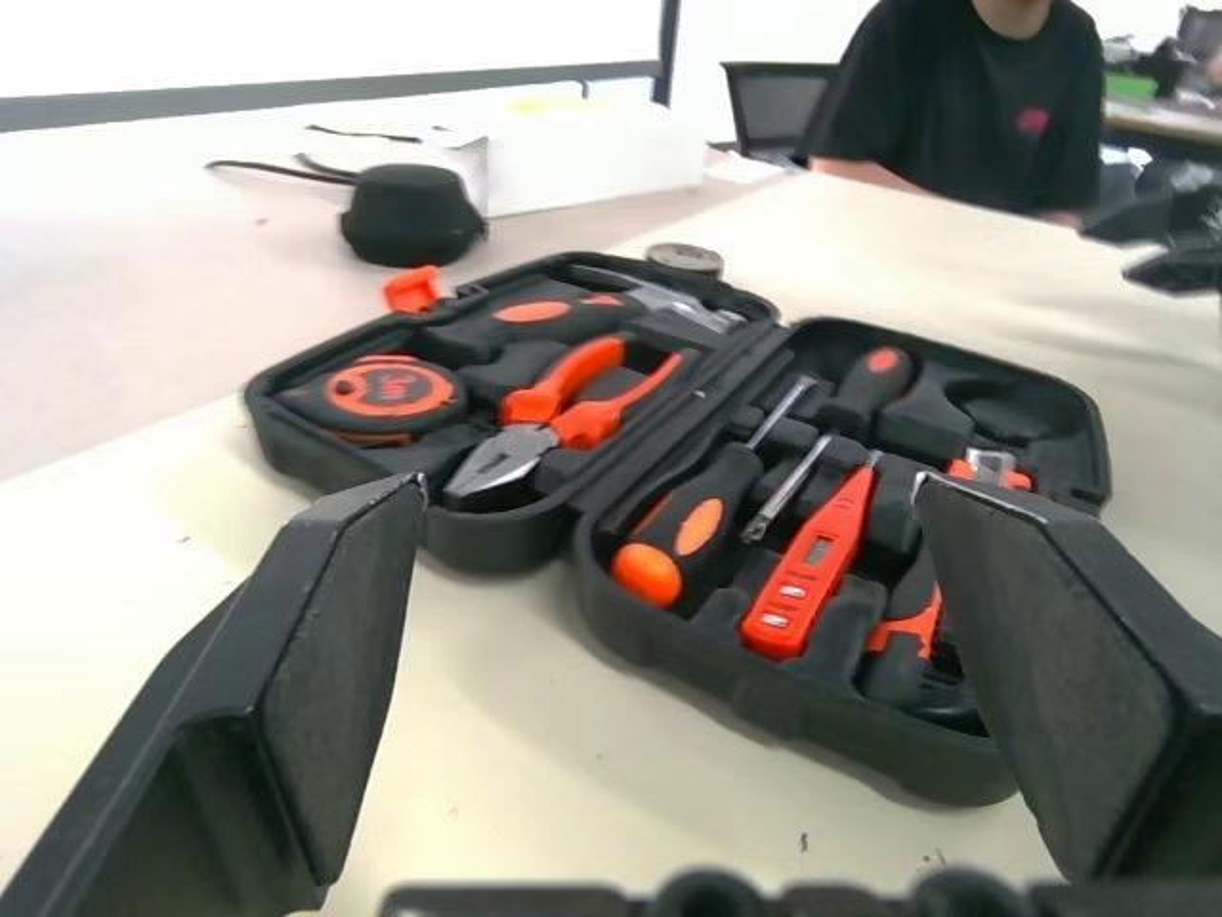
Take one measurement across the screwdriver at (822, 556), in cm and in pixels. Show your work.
Real span ≈ 1.8 cm
Edges: (794, 539), (846, 571)
Span in pixels = √((846 − 794)² + (571 − 539)²) = 61 px
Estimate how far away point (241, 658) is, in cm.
6.2
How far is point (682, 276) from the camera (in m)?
0.423
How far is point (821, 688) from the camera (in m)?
0.180
